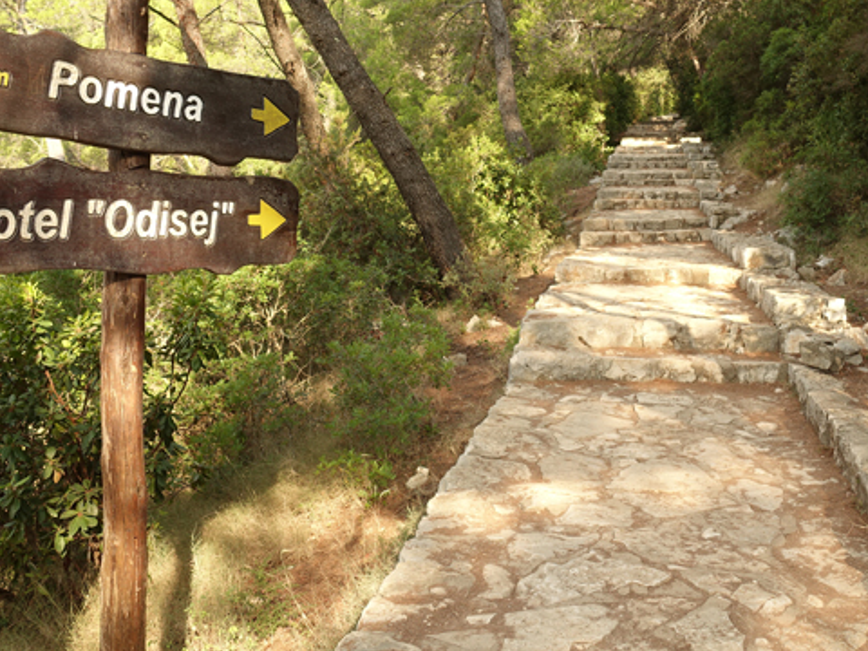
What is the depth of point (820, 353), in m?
5.723
